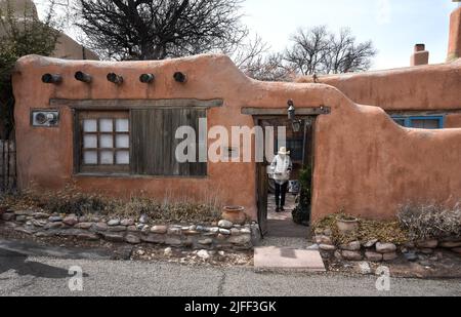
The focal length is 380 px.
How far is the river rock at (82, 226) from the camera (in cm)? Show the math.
Opposite edges: (74, 225), (92, 225)
Actual span ≈ 31.1 cm
Span in pixels = 92 - 74 = 18 px
Distance from the camera = focal length · actual span / span in pixels = 380 · 31.1 / 18 = 656.6 cm
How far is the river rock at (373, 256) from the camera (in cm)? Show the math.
Opposite edges: (364, 254), (382, 256)
Actual span ≈ 30.3 cm
Span in pixels = √((382 - 364)² + (256 - 254)²) = 18 px
Distance from the camera = focal length · actual span / span in pixels = 380 · 30.3 / 18 = 639.7 cm
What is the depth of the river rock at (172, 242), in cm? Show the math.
Opposite edges: (164, 240), (181, 242)
Actual span ≈ 29.5 cm
Span in pixels = √((181 - 164)² + (242 - 240)²) = 17 px
Distance from the camera = focal length · actual span / span in pixels = 380 · 29.5 / 17 = 659.4 cm
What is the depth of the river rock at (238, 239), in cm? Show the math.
Opposite edges: (228, 239), (250, 239)
Actual span ≈ 38.2 cm
Span in pixels = 250 - 228 = 22 px
Distance from the camera = focal length · actual span / span in pixels = 380 · 38.2 / 22 = 659.8 cm
